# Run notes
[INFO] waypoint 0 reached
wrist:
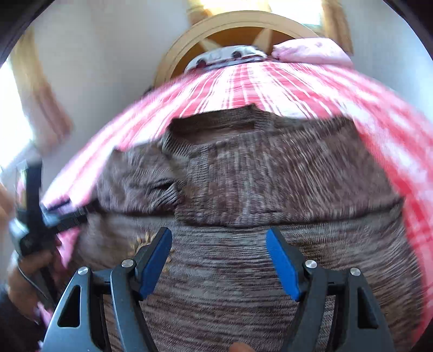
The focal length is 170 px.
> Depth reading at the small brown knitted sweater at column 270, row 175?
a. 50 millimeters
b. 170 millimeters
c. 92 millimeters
b
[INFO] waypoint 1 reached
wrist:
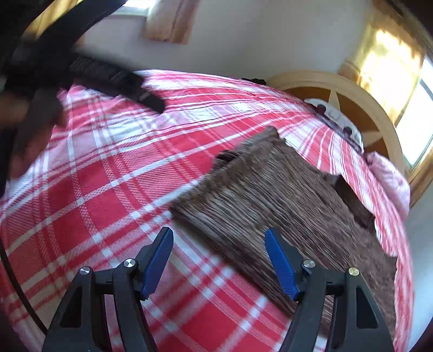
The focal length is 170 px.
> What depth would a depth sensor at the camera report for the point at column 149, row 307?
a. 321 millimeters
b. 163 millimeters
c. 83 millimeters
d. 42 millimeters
c
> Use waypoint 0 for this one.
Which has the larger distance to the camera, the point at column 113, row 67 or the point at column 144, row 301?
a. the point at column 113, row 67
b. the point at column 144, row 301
a
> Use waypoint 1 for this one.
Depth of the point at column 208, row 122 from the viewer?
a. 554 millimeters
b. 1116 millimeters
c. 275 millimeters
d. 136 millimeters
c
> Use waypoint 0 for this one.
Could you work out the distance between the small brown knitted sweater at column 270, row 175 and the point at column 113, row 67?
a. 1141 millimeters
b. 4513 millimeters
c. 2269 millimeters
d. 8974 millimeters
c
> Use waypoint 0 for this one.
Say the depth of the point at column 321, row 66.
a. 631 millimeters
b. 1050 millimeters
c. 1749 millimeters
a
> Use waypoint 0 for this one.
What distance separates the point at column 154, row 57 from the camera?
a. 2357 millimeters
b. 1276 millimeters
b
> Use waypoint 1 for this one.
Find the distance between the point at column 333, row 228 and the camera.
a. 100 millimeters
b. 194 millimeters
b
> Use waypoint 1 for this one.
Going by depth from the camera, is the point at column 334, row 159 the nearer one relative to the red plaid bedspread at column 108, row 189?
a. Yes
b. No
b
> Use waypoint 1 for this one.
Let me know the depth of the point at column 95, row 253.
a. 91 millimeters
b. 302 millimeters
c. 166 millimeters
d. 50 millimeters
a
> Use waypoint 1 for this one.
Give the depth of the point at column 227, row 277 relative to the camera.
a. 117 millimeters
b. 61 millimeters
a
